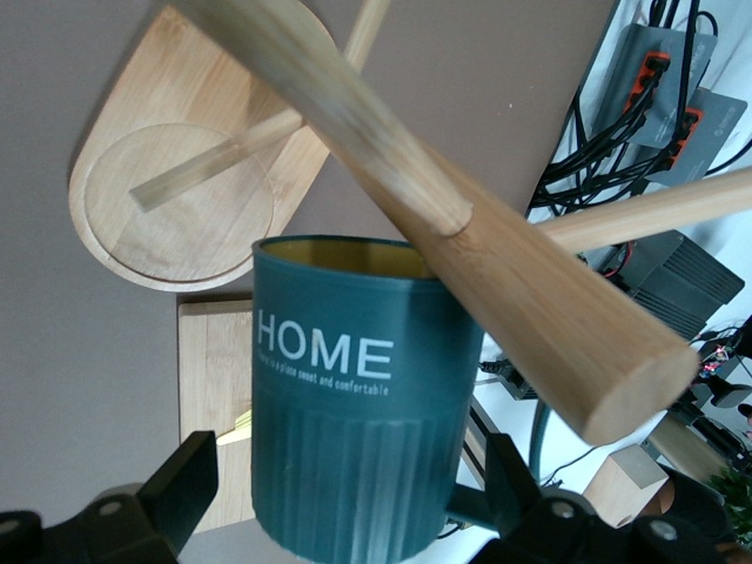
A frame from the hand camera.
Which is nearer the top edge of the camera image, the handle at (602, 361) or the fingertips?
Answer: the handle at (602, 361)
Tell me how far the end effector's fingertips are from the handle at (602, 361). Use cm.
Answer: 11.4
